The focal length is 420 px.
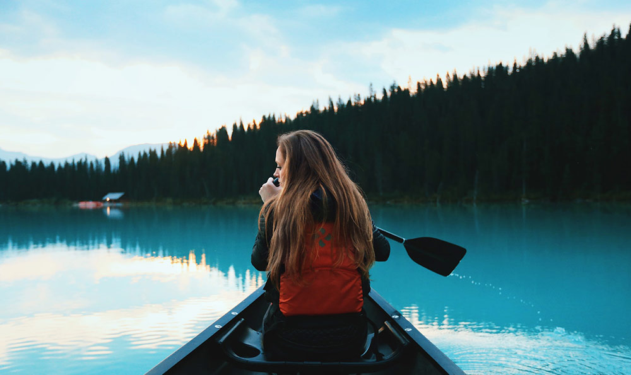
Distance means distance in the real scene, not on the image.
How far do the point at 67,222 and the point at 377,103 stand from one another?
57.7m

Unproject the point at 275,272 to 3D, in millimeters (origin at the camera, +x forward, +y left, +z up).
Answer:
(1869, 180, -384)

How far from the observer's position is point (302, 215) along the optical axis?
5.90 ft

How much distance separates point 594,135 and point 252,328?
51.4 m

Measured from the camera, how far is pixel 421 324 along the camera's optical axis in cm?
558

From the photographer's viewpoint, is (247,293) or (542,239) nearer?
(247,293)

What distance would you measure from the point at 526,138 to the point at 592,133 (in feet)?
20.8

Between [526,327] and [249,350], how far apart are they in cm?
443

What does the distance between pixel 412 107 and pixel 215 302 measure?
65.9m

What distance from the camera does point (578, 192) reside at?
137 feet

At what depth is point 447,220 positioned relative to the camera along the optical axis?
20.9 meters

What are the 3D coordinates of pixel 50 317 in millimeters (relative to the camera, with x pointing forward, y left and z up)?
(6348, 4057, -1997)

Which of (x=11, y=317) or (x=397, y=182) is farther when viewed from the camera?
(x=397, y=182)

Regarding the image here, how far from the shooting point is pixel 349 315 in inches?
75.6

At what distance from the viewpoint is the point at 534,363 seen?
4.11 m

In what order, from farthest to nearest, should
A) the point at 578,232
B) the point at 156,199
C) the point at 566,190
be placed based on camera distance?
the point at 156,199
the point at 566,190
the point at 578,232

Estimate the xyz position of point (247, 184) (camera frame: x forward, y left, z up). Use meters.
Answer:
(66.69, 10.90, 0.41)

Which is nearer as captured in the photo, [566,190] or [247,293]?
[247,293]

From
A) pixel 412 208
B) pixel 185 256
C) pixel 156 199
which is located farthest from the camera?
pixel 156 199

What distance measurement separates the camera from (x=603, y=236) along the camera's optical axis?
45.0 feet

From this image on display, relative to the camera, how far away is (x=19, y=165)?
262 ft

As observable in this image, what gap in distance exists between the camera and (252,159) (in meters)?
68.3

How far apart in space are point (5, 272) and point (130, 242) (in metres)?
5.32
